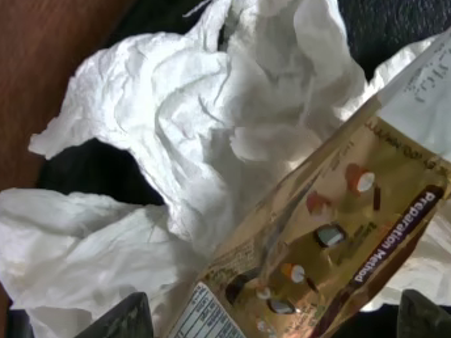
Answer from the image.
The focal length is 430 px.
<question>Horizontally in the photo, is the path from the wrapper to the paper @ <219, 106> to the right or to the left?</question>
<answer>Left</answer>
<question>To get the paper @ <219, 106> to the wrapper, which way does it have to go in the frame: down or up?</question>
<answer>Down</answer>
